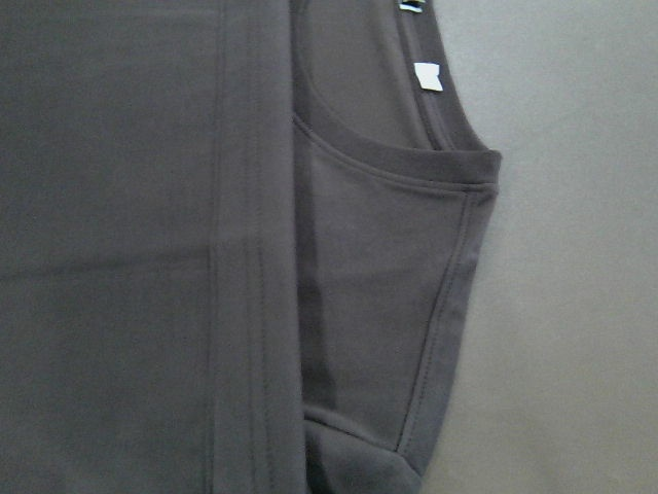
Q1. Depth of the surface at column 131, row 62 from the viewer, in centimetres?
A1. 26.3 cm

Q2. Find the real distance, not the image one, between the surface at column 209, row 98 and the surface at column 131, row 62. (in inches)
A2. 2.0 in

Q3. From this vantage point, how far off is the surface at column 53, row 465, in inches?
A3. 7.2 in

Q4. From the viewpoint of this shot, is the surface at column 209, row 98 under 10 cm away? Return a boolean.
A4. false

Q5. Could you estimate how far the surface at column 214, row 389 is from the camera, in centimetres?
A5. 19.7 cm

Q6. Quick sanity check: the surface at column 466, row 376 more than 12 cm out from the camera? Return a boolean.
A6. true

